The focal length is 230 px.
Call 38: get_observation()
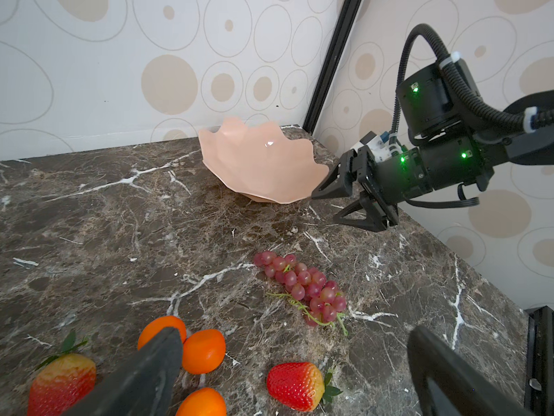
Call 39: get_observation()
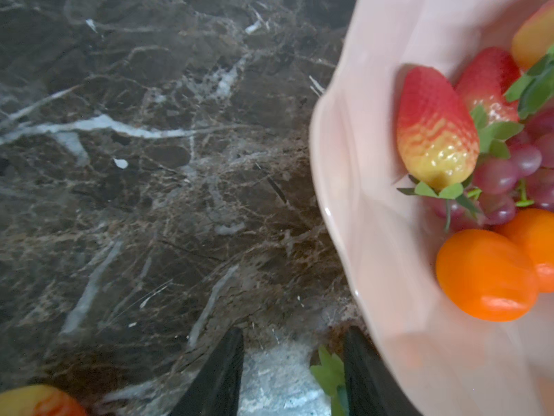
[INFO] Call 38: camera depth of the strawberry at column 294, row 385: 24 cm.
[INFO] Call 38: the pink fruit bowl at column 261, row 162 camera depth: 53 cm.
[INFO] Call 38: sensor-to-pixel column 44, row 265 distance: 29 cm.
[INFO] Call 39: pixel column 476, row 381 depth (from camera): 10 cm.
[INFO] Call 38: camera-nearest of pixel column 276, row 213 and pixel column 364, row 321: Pixel column 364, row 321.
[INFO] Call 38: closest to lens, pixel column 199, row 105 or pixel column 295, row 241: Pixel column 295, row 241.
